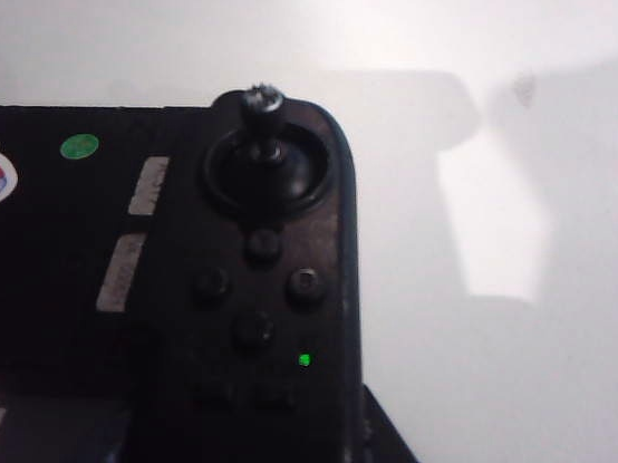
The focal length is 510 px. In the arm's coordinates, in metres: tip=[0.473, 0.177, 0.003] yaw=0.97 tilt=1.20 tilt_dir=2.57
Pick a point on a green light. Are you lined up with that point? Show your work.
Green light: pixel (302, 359)
Where the gripper would land if lowered vertically: (250, 391)
Offset right in the picture ~ 0.011 m
Offset up in the picture ~ 0.002 m
Picture right, in the arm's axes = (cos(yaw), sin(yaw)) = (cos(0.97), sin(0.97)) = (0.565, 0.825)
Picture up, in the arm's axes = (-sin(yaw), cos(yaw)) = (-0.825, 0.565)
Move = offset right * picture right + offset up * picture up = 0.011 * (0.565, 0.825) + 0.002 * (-0.825, 0.565) = (0.005, 0.010) m
Goal = tip + move = (0.473, 0.177) + (0.005, 0.010) = (0.478, 0.187) m
Length of the move = sqrt(0.005**2 + 0.010**2) = 0.011 m
Lined up (within 0.02 m)? 0.011 < 0.02, so yes
